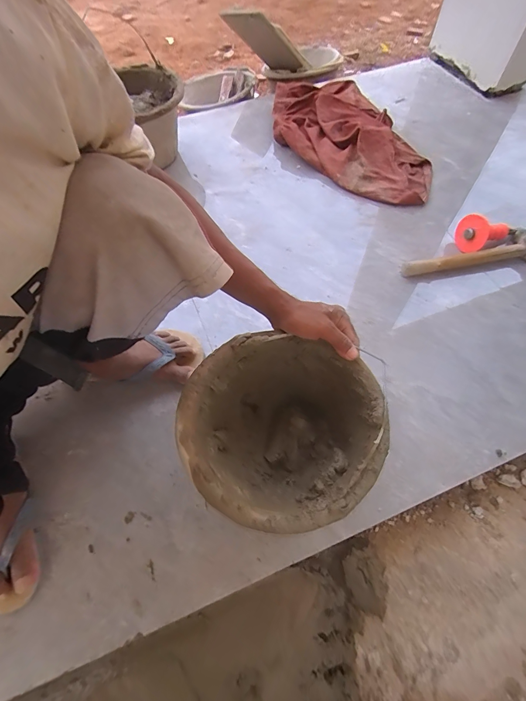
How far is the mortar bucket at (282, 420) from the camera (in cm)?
48.9
